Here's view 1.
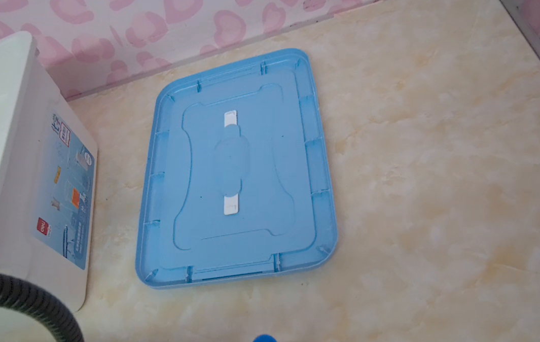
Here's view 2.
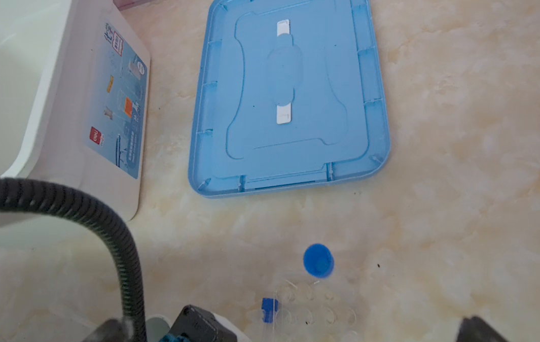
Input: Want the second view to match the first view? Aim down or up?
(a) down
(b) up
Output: b
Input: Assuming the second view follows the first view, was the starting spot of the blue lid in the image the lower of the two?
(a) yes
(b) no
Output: a
